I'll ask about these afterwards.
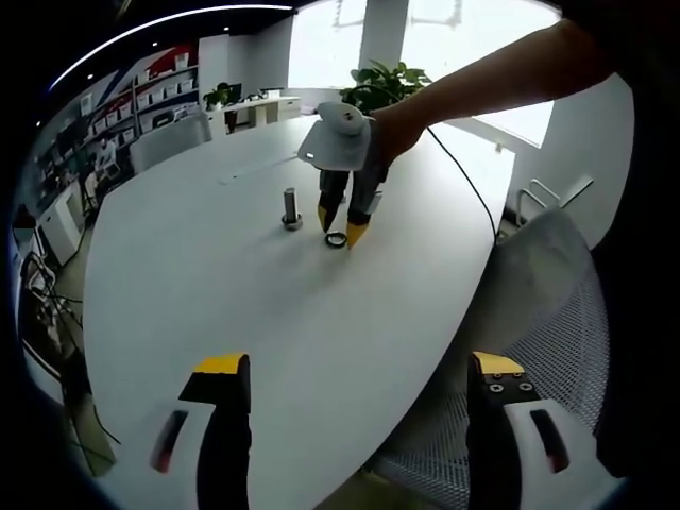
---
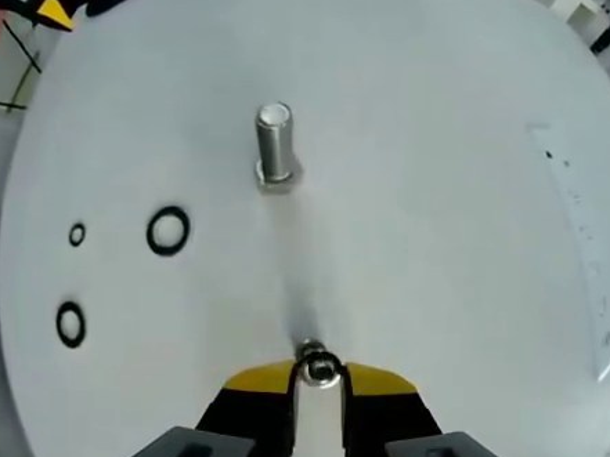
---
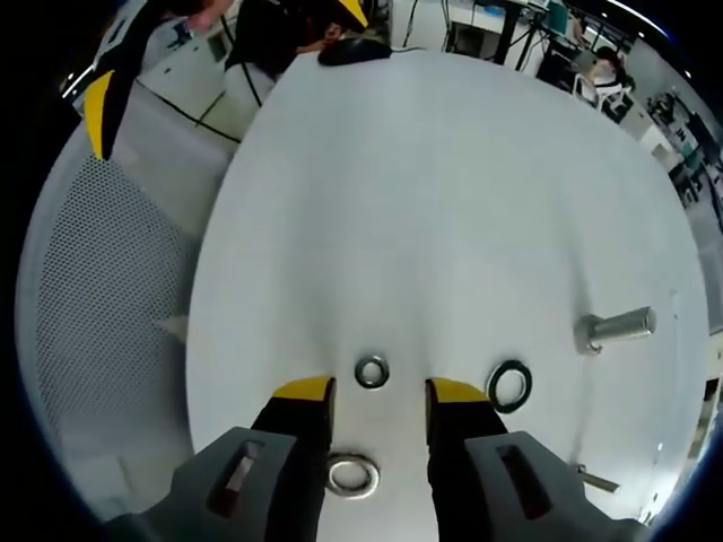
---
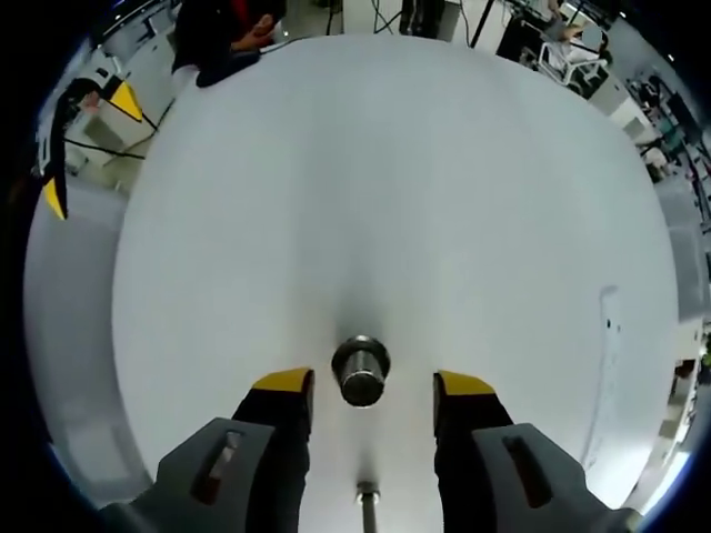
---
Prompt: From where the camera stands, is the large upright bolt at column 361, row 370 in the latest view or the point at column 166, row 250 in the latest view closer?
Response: large upright bolt at column 361, row 370 in the latest view

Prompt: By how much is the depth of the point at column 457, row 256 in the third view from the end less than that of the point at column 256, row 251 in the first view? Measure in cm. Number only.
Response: 12.7

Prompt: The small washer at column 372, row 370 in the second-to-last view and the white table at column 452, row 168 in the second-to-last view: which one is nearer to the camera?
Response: small washer

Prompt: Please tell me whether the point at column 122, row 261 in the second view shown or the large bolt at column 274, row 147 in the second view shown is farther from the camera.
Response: point at column 122, row 261 in the second view shown

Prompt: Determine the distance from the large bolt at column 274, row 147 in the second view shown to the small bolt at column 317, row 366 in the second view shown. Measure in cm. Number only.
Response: 11.0

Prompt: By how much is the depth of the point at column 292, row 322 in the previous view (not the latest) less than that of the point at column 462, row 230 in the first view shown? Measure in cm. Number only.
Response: 26.9

